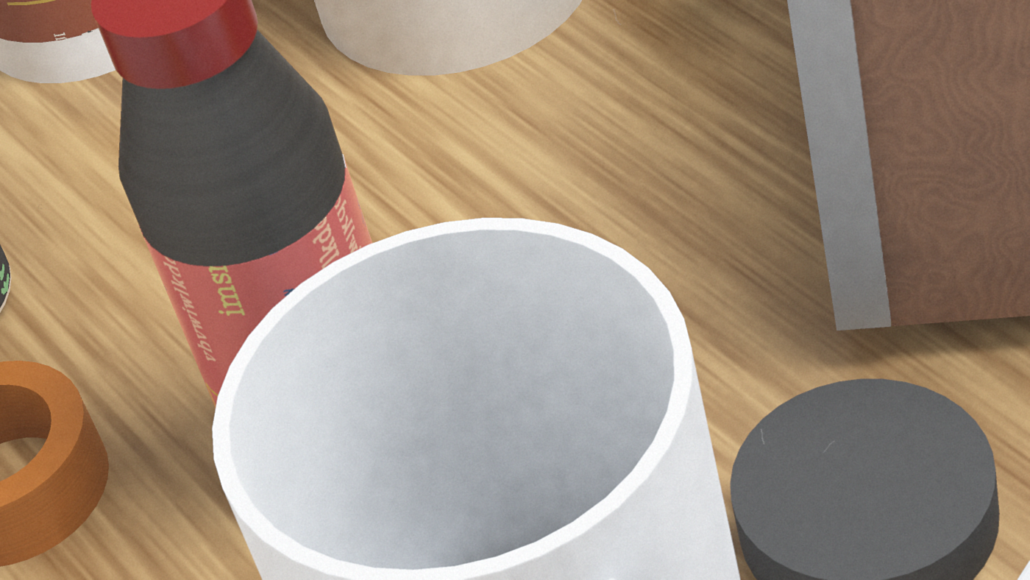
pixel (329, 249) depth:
0.506 m
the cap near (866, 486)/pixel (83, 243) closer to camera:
the cap near (866, 486)
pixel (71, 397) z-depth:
0.568 m
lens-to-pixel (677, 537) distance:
0.426 m
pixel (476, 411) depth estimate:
0.497 m
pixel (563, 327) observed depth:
0.475 m
